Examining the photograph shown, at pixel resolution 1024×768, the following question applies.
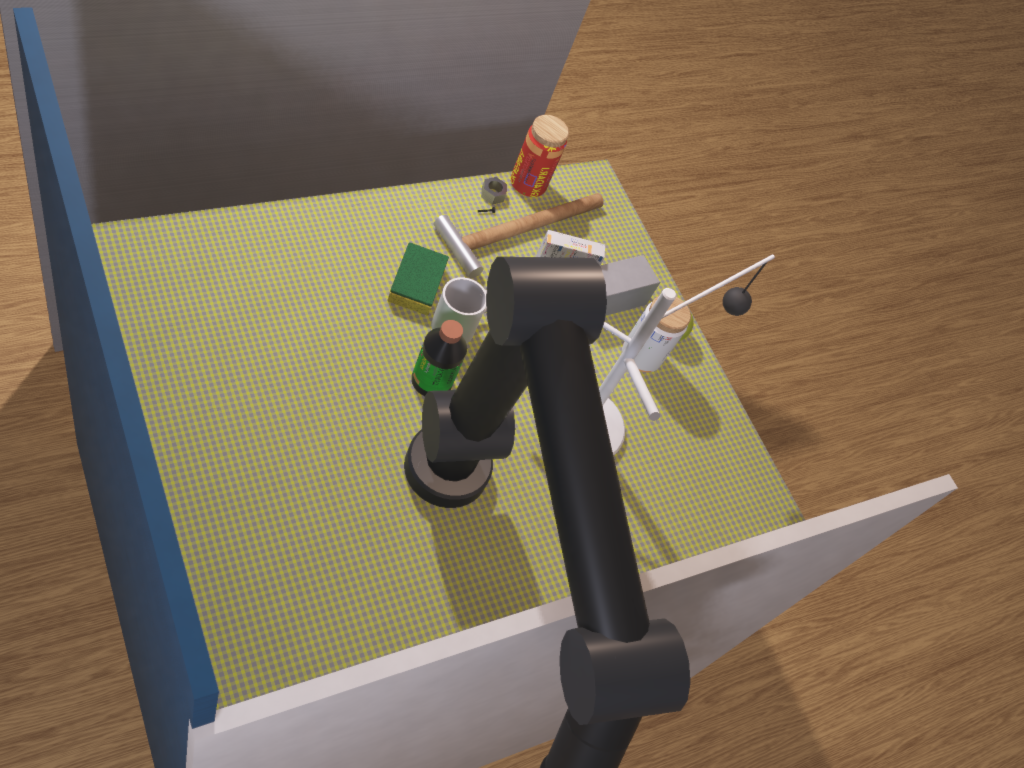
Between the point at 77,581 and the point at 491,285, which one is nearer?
the point at 491,285

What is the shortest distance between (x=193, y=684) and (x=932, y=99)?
324.4 centimetres

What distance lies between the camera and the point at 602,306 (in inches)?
41.52

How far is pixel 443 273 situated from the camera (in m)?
1.64

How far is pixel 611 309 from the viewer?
1673mm

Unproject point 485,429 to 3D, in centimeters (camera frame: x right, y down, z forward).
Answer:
(-3.2, 5.6, 128.5)

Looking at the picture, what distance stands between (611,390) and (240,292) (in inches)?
21.73

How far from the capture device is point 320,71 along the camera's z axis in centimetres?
174.5

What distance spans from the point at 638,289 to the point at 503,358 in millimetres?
573

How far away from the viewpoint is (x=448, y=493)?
4.604 feet

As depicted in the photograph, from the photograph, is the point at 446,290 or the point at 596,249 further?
the point at 596,249

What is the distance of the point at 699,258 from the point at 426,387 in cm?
143.6

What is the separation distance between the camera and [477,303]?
1.56 metres

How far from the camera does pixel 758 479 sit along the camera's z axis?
159.7 centimetres

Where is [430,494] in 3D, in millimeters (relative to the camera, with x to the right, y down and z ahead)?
(-109, 147, 1404)

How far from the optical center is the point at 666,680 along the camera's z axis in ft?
3.27

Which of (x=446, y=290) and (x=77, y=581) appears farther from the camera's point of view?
(x=77, y=581)
